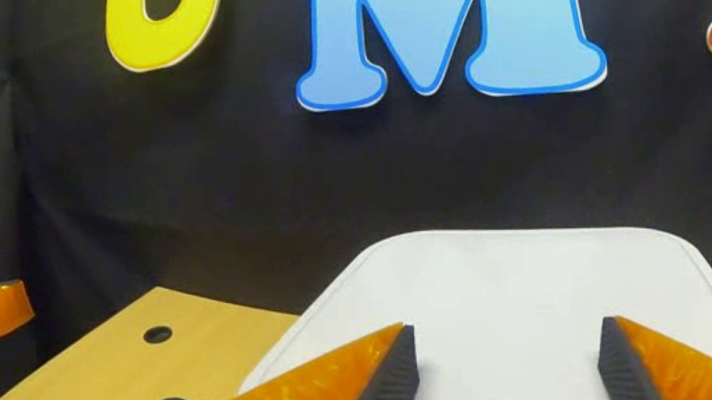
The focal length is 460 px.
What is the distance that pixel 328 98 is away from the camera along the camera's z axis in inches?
19.91

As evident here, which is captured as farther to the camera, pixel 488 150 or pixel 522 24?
pixel 488 150

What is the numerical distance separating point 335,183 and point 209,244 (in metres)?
0.271

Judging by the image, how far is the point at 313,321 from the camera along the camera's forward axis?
0.208 metres

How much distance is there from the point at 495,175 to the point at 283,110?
273 mm

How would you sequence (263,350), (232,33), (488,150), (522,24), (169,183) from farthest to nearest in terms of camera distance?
(169,183), (263,350), (232,33), (488,150), (522,24)

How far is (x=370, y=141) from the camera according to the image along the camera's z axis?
1.676ft

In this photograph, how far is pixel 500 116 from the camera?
1.466 feet

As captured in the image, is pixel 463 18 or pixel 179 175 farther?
pixel 179 175

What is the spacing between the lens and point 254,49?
1.727 feet

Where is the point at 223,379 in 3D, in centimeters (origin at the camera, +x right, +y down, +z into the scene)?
(-19.9, 27.5, 54.0)

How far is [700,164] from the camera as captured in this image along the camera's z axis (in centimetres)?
38.8

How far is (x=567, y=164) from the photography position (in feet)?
1.450

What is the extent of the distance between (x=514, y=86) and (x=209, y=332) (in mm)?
598

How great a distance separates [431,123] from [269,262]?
337 millimetres

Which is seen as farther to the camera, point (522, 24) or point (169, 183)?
point (169, 183)

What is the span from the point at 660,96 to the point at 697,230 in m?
0.200

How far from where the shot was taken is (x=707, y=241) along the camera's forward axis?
0.416 meters

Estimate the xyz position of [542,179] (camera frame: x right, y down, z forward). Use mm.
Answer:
(205, -24, 458)

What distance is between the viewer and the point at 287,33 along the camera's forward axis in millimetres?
503

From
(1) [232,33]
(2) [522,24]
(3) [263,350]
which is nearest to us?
(2) [522,24]

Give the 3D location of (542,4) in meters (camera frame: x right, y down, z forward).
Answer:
(0.178, -0.224, 0.376)

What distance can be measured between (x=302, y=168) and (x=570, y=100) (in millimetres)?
333
